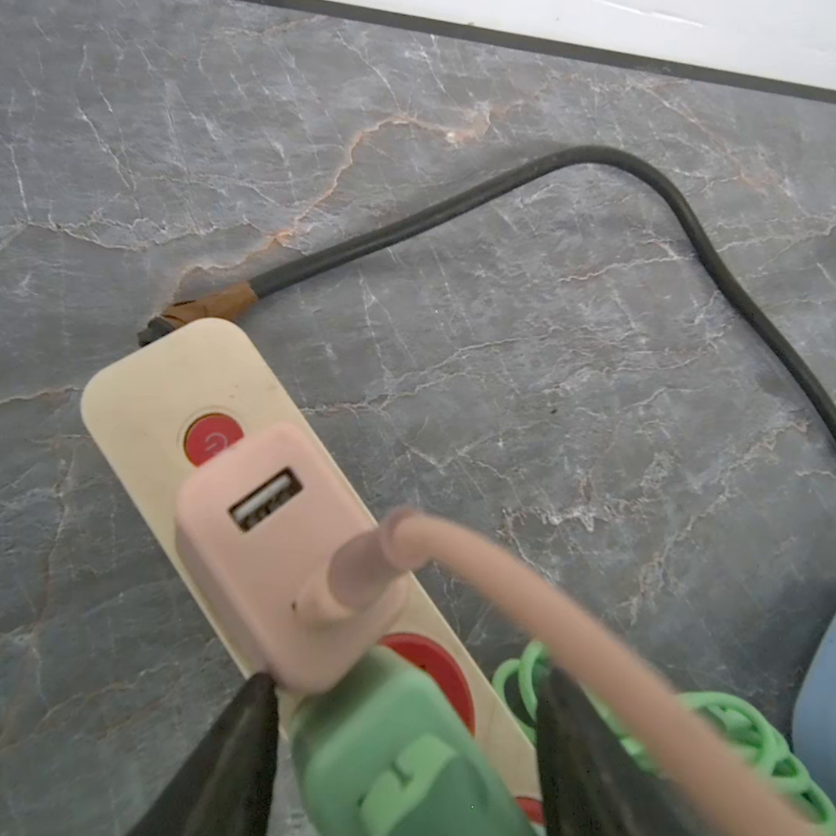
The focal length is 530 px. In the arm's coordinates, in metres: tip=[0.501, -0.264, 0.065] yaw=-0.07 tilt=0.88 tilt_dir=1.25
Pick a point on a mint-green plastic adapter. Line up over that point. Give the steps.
Mint-green plastic adapter: at (400, 786)
Where the gripper would land: (408, 689)
Error right in the image ≈ -0.003 m
Error up in the image ≈ -0.011 m
Image right, in the arm's axes = (cos(yaw), sin(yaw)) = (cos(-0.07), sin(-0.07)) = (0.998, -0.070)
Image up, in the arm's axes = (-sin(yaw), cos(yaw)) = (0.070, 0.998)
Move = error right × image right + error up × image up = -0.003 × (0.998, -0.070) + (-0.011) × (0.070, 0.998) = (-0.004, -0.011) m
Target = tip + move = (0.501, -0.264) + (-0.004, -0.011) = (0.497, -0.275) m
Distance to move = √((-0.004)² + (-0.011)²) = 0.012 m
Already lined up (within 0.02 m)? 0.012 < 0.02, so yes
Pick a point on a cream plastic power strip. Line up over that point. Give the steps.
Cream plastic power strip: at (202, 374)
Where the gripper would land: (408, 689)
Error right in the image ≈ -0.046 m
Error up in the image ≈ 0.067 m
Image right, in the arm's axes = (cos(yaw), sin(yaw)) = (cos(-0.07), sin(-0.07)) = (0.998, -0.070)
Image up, in the arm's axes = (-sin(yaw), cos(yaw)) = (0.070, 0.998)
Move = error right × image right + error up × image up = -0.046 × (0.998, -0.070) + 0.067 × (0.070, 0.998) = (-0.041, 0.070) m
Target = tip + move = (0.501, -0.264) + (-0.041, 0.070) = (0.460, -0.194) m
Distance to move = √((-0.041)² + 0.070²) = 0.081 m
Already lined up (within 0.02 m)? 0.081 ≥ 0.02, so no
